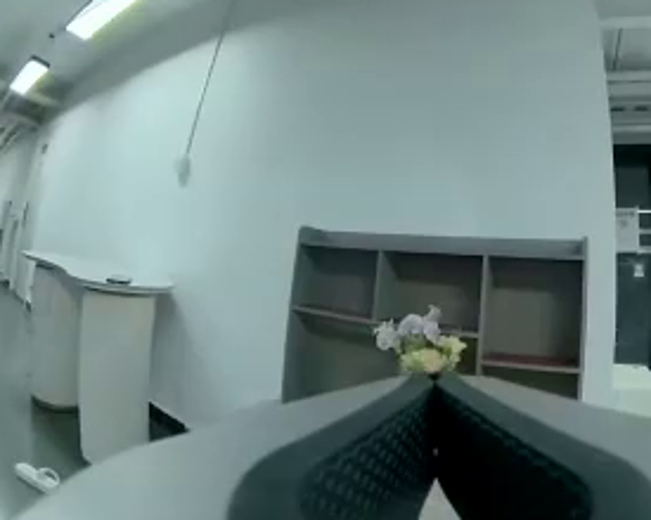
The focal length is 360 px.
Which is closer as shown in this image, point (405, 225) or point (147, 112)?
point (405, 225)

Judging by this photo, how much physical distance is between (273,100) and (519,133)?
110.4 centimetres

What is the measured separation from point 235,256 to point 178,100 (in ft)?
3.833

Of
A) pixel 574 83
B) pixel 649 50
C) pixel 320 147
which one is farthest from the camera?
pixel 649 50

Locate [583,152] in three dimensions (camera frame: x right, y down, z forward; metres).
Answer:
(0.716, -0.293, 0.797)

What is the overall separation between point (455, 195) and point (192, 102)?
164.9 centimetres

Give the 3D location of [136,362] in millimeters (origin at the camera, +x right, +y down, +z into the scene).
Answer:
(-751, 410, 1416)

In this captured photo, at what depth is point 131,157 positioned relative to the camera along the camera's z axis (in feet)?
7.556

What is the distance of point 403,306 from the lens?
1078 mm

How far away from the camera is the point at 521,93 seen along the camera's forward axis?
2.979 ft

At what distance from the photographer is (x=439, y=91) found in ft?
3.532

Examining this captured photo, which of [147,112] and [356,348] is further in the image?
[147,112]

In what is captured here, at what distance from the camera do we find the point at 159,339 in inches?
73.26

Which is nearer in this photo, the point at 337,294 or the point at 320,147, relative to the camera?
the point at 337,294

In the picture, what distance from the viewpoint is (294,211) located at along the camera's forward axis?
1398 mm

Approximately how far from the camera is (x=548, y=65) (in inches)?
33.88

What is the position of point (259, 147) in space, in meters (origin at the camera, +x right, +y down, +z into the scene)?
(-0.305, -0.485, 1.563)

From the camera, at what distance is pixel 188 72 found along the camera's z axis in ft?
6.772

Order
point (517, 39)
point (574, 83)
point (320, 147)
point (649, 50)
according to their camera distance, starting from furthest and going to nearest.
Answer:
point (649, 50) → point (320, 147) → point (517, 39) → point (574, 83)

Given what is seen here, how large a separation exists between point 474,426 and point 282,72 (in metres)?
1.739

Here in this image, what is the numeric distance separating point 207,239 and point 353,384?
965mm

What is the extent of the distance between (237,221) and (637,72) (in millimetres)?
2724

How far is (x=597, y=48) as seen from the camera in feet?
2.511
